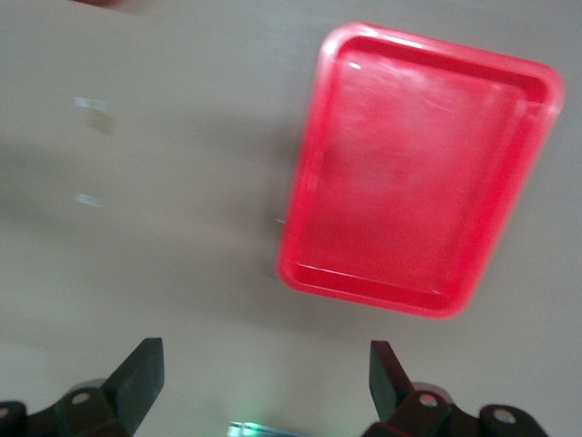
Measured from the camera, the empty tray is 44.5 cm away.
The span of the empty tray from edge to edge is 26.7 cm.
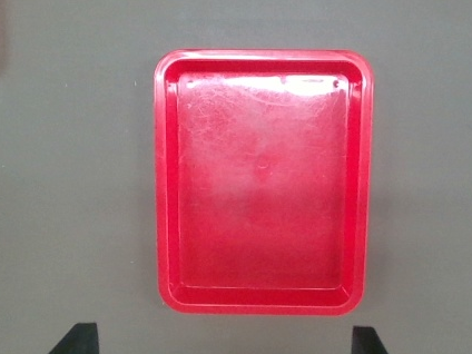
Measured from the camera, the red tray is 53.7 cm away.
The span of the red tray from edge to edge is 26.5 cm.
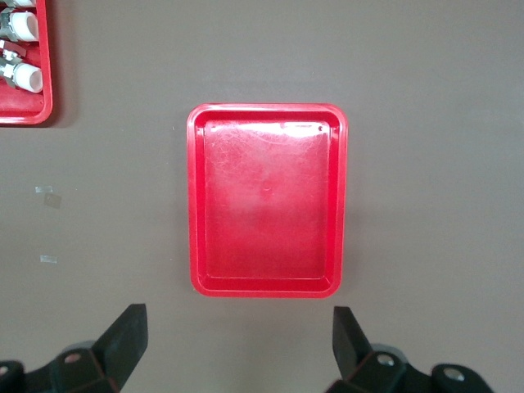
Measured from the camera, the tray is 56.4 cm away.
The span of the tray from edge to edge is 26.4 cm.
